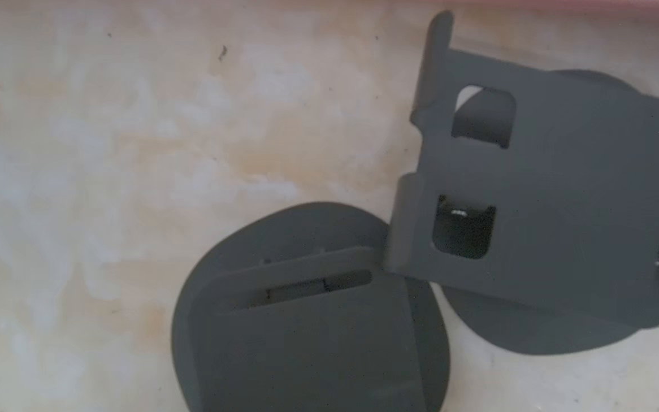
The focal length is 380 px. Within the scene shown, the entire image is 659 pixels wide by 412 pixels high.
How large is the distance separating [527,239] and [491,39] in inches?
2.41

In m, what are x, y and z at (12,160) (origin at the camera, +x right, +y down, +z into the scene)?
(-0.095, -0.012, 0.118)

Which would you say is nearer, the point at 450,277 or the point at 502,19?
the point at 450,277

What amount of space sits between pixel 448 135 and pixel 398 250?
1.24 inches

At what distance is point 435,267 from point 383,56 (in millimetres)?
64

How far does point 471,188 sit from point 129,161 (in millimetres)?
100

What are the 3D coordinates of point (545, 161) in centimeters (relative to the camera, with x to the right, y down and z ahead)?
(5.8, -1.0, 10.3)

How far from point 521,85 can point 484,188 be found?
0.03 metres

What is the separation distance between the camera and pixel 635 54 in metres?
0.12

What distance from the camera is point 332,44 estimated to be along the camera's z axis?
0.404 ft

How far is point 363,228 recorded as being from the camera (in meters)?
0.12

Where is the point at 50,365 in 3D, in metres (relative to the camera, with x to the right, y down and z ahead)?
(-0.085, 0.046, 0.110)

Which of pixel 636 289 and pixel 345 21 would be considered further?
pixel 345 21

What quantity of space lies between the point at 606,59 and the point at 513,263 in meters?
0.07

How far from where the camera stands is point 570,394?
11.2 cm

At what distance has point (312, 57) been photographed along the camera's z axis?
0.12 meters

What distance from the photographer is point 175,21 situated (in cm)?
12.3

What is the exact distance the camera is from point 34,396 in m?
0.11

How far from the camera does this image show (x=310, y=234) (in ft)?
0.38

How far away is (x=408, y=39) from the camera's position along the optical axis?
0.12m
